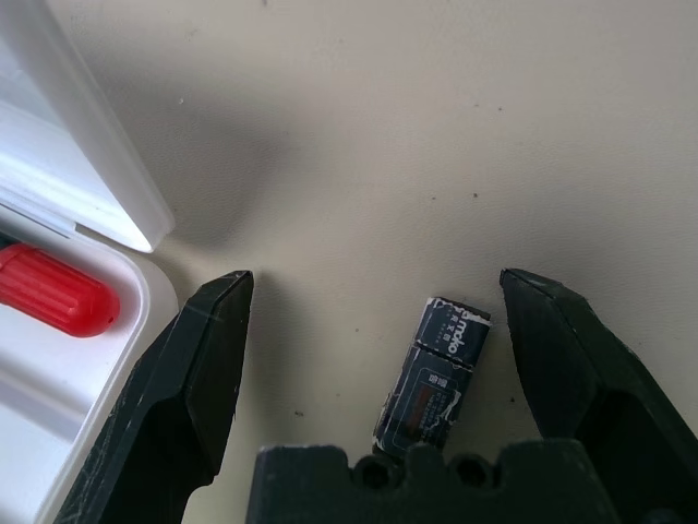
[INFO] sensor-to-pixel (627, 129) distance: 11.8 centimetres
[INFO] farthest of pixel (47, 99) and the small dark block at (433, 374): the small dark block at (433, 374)
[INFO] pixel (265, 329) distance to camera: 12.1 centimetres
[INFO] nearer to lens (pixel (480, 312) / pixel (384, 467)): pixel (384, 467)
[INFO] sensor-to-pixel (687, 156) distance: 11.5 centimetres
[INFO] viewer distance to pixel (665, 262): 11.1 centimetres
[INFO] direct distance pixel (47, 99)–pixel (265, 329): 7.3 centimetres
